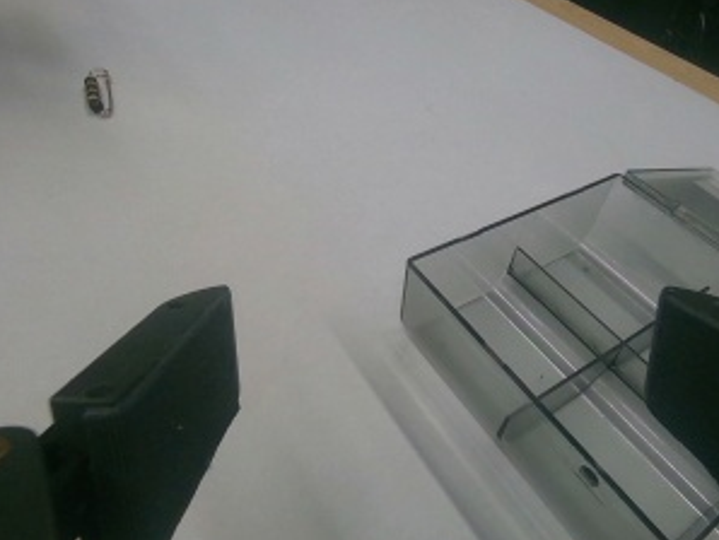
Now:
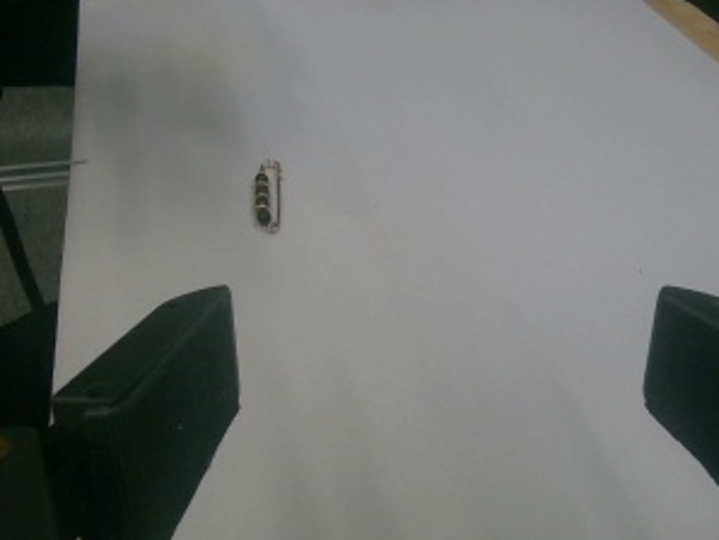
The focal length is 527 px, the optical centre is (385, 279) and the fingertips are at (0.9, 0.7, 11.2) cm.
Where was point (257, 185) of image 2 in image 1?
[87, 84]
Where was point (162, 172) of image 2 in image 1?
out of view
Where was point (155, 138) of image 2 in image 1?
out of view
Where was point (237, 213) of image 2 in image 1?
[72, 108]
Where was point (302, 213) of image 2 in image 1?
[135, 101]
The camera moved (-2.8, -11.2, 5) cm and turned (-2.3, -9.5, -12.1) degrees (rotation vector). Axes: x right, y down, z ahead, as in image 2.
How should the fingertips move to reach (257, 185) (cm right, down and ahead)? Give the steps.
Same point in image 1: (87, 84)
Lens distortion: small
With the camera's turn undone = (87, 84) rotated by (2.3, 9.5, 12.1) degrees = (234, 27)
Parallax in y = 27 − 185 = -158 px
Pixels from centre = 27 − 279 = -252 px
Depth = (focal length × move down − pixels from centre × move ahead) ÷ parallax = (527 × (-11.2) − (-252) × 5) ÷ (-158) = (-5902.4 − (-1260)) ÷ (-158) = -4642.4 ÷ (-158) = 29.4 cm
Right of the camera = (x − centre x) × depth ÷ focal length = (257 − 385) × 29.4 ÷ 527 = -7.1 cm
Down from the camera = (y − centre y) × depth ÷ focal length = (185 − 279) × 29.4 ÷ 527 = -5.2 cm
Offset = (right, down, depth) − fingertips = (-7.1, -5.2, 29.4) − (0.9, 0.7, 11.2) = (-8.0, -5.9, 18.2) cm
Between the fingers? no
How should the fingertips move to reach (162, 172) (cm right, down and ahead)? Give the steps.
Same point in image 1: out of view, so can't triangulate
Depth by eye ≈ 29.8 cm
Right of the camera = (x − centre x) × depth ÷ focal length = (162 − 385) × 29.8 ÷ 527 = -12.6 cm
Down from the camera = (y − centre y) × depth ÷ focal length = (172 − 279) × 29.8 ÷ 527 = -6.1 cm
Offset = (right, down, depth) − fingertips = (-12.6, -6.1, 29.8) − (0.9, 0.7, 11.2) = (-13.5, -6.8, 18.6) cm
Between the fingers? no
